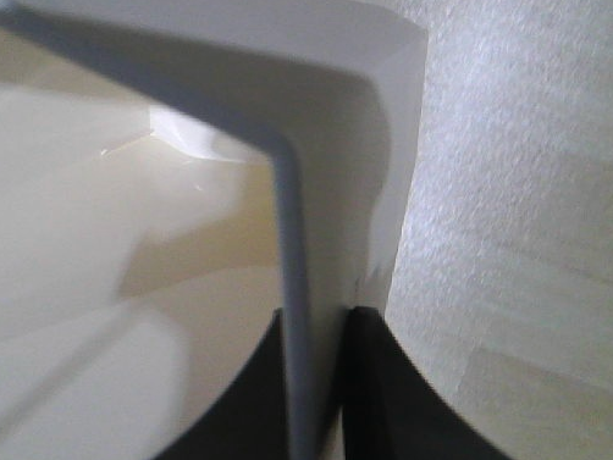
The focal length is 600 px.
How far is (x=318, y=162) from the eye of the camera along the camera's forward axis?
73mm

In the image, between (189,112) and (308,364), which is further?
(308,364)

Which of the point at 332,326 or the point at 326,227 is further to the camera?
the point at 332,326

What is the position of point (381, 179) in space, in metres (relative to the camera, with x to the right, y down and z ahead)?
(0.019, -0.012, 0.149)

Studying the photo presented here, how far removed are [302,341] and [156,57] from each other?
49 millimetres

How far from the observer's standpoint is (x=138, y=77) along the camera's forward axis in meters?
0.069

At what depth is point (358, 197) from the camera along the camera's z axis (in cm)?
10.4

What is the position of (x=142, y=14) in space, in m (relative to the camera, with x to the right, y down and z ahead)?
(-0.026, -0.035, 0.097)

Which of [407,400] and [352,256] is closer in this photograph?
[407,400]

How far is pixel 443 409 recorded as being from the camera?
0.267ft

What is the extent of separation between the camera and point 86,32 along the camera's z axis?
0.239ft

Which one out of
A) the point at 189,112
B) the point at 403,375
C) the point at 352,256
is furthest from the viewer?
the point at 352,256

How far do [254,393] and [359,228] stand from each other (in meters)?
0.039

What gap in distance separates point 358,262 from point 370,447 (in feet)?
0.169

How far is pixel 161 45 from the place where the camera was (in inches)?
3.17

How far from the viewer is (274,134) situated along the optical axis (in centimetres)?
6.6

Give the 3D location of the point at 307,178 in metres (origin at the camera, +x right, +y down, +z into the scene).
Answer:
(0.000, -0.006, 0.069)

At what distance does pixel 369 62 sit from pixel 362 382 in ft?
0.201

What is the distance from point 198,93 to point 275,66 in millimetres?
26

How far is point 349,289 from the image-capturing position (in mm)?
113

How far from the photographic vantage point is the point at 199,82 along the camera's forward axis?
2.85 inches

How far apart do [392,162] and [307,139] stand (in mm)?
132

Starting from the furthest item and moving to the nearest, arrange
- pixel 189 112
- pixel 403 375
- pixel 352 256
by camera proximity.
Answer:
pixel 352 256, pixel 403 375, pixel 189 112
